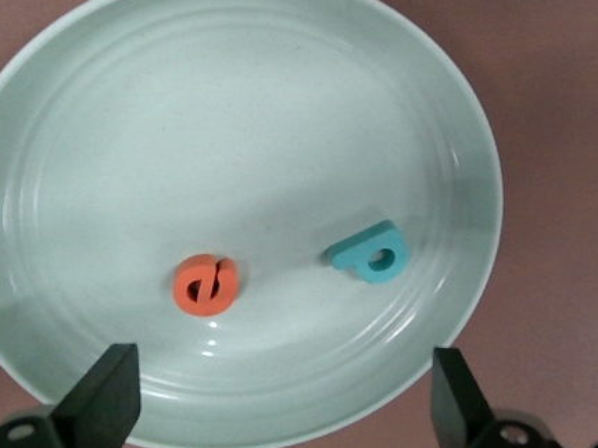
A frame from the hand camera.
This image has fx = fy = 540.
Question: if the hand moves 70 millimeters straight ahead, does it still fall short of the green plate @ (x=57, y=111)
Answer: No.

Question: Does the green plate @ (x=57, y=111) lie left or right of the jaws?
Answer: left

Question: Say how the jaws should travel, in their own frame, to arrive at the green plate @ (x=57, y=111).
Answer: Left: 81 millimeters / up: 76 millimeters / forward: 29 millimeters.

